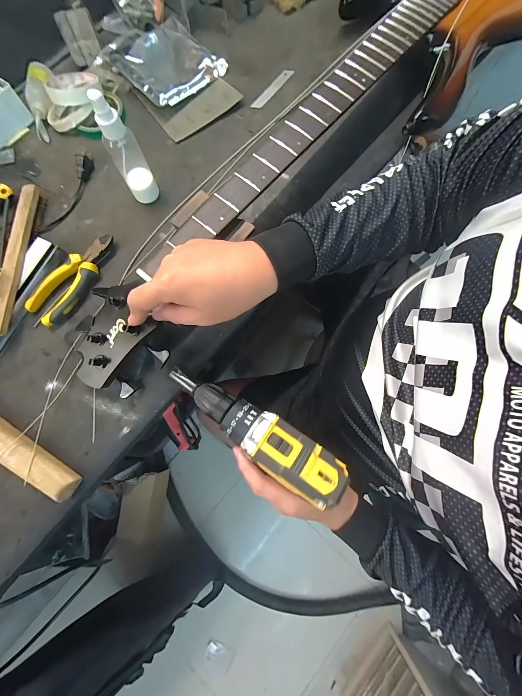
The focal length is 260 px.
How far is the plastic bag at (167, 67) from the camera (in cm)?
45.7
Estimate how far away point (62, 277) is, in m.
0.37
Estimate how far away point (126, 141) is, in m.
0.33
